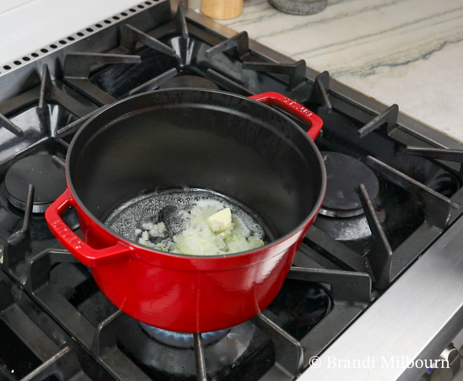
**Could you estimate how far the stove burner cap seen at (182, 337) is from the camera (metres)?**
About 0.800 metres from the camera.

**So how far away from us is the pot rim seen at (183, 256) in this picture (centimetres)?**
That's 66.1 centimetres.

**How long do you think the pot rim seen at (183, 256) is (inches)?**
I'd put the pot rim seen at (183, 256) at 8.9 inches.

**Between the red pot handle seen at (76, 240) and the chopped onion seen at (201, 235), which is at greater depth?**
The chopped onion.

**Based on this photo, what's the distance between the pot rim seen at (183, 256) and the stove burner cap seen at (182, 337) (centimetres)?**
approx 16.8 centimetres

